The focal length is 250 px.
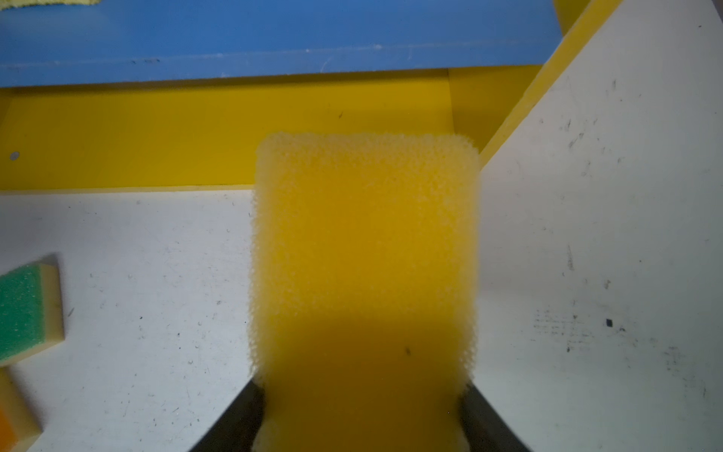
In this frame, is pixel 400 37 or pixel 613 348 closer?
pixel 400 37

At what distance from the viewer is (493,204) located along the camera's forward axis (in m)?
0.241

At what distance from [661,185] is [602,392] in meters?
0.188

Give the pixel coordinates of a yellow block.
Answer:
(364, 254)

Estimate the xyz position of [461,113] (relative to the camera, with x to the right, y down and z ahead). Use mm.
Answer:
(92, -93, 233)

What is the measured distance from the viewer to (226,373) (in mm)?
213

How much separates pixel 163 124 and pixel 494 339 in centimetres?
37.4

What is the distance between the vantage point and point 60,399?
21.3 centimetres

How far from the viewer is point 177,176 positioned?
0.252 meters

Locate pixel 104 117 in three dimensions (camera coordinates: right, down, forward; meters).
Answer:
(-0.276, -0.105, 0.272)

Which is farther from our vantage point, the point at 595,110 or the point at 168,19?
the point at 595,110

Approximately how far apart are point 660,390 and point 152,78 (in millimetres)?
391

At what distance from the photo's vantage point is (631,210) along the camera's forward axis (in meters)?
0.234

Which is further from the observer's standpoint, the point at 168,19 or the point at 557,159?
the point at 557,159

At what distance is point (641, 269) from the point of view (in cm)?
22.0

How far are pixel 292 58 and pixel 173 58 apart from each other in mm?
56

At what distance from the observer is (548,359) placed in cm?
20.5

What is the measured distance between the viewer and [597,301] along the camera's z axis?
0.215 meters
